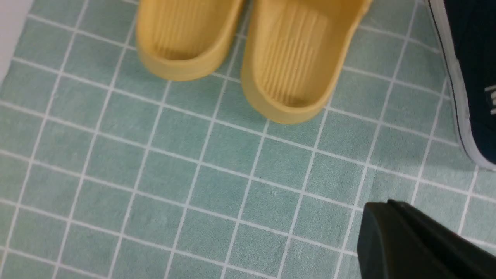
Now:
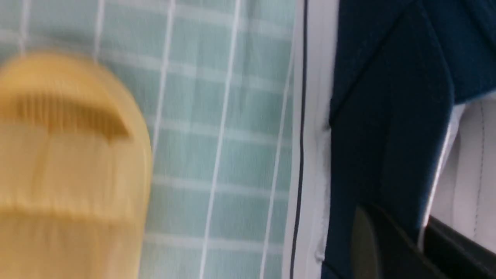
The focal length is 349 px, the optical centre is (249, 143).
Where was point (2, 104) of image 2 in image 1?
out of view
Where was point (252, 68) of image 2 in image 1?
out of view
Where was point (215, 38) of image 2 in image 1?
out of view
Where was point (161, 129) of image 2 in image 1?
out of view
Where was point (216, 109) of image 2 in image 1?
out of view
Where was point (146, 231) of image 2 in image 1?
out of view
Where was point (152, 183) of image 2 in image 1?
out of view
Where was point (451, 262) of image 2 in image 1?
on the gripper
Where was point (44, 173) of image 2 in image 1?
out of view
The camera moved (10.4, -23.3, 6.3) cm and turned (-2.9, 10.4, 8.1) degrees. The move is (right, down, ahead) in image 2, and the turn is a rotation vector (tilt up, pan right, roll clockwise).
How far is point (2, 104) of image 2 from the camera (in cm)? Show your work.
In image 1: out of view, so can't triangulate
Estimated depth ≈ 21.7 cm
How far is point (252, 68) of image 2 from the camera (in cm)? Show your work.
In image 1: out of view, so can't triangulate
Estimated depth ≈ 27.0 cm
